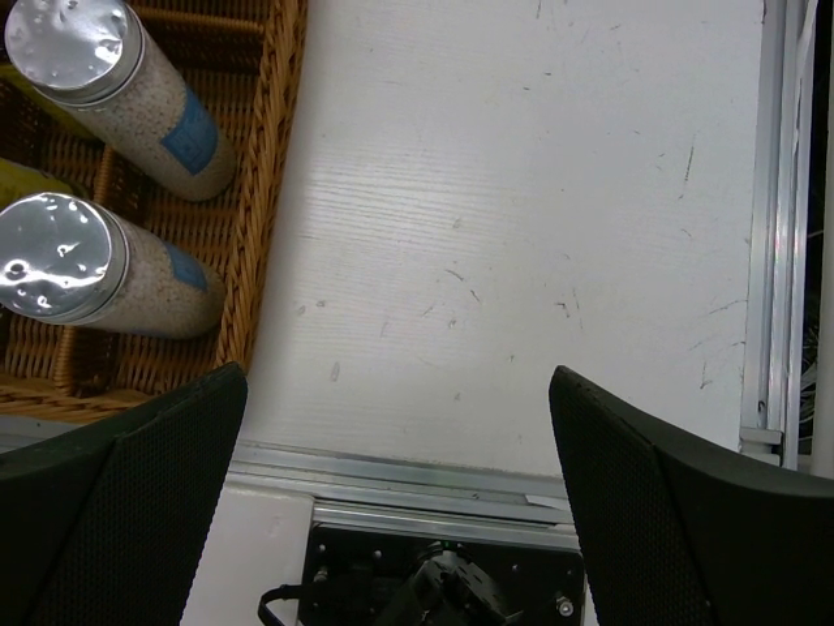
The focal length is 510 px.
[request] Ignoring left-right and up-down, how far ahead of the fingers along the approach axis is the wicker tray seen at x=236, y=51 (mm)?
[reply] 295 mm
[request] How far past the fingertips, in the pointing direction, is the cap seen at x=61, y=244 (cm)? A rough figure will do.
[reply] 8 cm
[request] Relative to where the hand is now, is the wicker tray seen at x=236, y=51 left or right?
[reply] Left
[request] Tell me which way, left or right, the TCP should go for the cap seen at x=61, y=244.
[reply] Left
